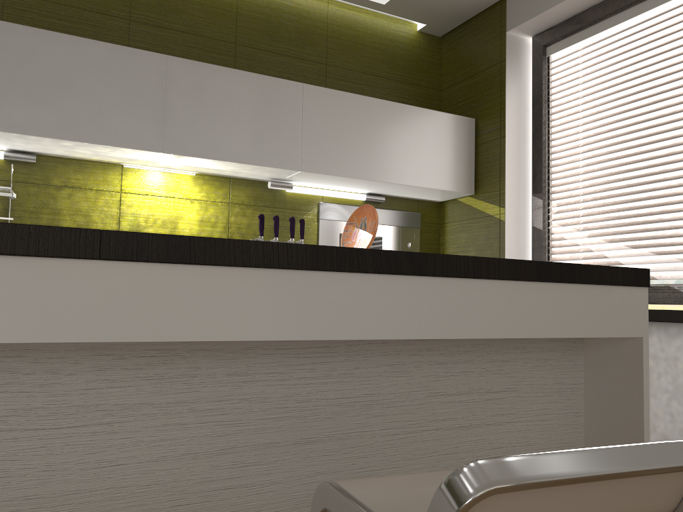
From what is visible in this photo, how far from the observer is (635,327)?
1.69 metres

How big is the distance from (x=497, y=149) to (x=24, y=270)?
2.69 m

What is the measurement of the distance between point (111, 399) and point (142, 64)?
5.78 ft

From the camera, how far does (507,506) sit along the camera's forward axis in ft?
2.21

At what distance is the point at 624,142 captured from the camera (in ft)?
9.04

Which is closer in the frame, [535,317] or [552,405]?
[535,317]

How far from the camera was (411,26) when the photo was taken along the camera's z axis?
3.63 meters

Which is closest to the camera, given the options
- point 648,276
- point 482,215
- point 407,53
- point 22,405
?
point 22,405

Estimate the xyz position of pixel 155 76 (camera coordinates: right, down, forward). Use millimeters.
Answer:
(-796, -766, 2574)

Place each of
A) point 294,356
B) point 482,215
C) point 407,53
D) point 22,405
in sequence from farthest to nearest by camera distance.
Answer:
1. point 407,53
2. point 482,215
3. point 294,356
4. point 22,405

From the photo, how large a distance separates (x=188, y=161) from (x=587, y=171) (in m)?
1.91

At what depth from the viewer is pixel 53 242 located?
1010mm

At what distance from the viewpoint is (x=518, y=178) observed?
3214 mm

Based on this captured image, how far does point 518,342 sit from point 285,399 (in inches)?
29.1

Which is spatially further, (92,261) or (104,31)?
(104,31)

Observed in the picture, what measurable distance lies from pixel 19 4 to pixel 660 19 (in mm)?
11426

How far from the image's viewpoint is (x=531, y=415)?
5.78ft

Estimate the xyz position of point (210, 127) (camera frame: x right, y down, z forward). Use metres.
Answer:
(-0.58, -0.57, 2.68)

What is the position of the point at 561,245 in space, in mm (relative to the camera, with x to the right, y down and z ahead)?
(1120, -55, 3059)

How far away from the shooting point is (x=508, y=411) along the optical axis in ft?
5.65

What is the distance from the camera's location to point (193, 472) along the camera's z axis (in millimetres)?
1303

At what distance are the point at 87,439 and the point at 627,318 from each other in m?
1.40

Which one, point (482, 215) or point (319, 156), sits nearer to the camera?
point (319, 156)
